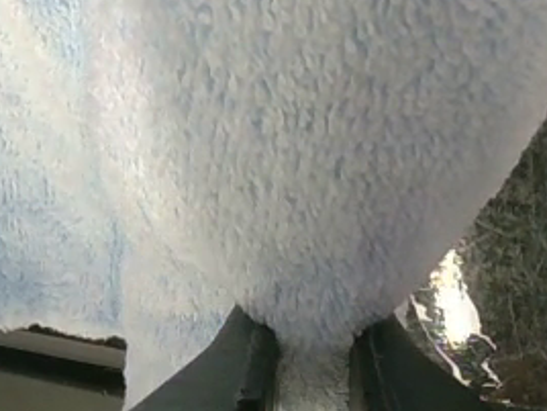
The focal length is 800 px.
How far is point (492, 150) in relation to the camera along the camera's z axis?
0.103m

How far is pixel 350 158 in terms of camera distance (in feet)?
0.333

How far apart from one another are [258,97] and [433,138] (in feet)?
0.074

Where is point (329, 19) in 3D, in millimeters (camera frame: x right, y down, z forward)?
(6, -21, 91)

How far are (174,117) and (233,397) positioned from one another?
0.128 feet

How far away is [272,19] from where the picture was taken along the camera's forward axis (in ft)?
0.308

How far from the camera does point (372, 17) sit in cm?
9.0

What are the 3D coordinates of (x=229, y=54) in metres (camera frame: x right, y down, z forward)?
(-0.005, -0.019, 0.099)

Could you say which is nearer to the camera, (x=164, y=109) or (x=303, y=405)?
(x=164, y=109)

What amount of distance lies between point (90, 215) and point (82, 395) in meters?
0.154

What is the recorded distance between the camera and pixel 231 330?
0.389ft

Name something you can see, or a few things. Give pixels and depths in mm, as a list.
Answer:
- plain light blue terry towel [337, 86]: 96 mm

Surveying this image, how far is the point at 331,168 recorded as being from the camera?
0.103m

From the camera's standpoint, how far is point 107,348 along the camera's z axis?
0.313 metres

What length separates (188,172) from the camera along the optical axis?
11.3 centimetres

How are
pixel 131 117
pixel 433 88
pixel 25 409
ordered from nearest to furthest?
pixel 433 88 → pixel 131 117 → pixel 25 409

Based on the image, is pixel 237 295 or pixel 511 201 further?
pixel 511 201

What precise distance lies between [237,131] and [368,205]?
0.020 metres
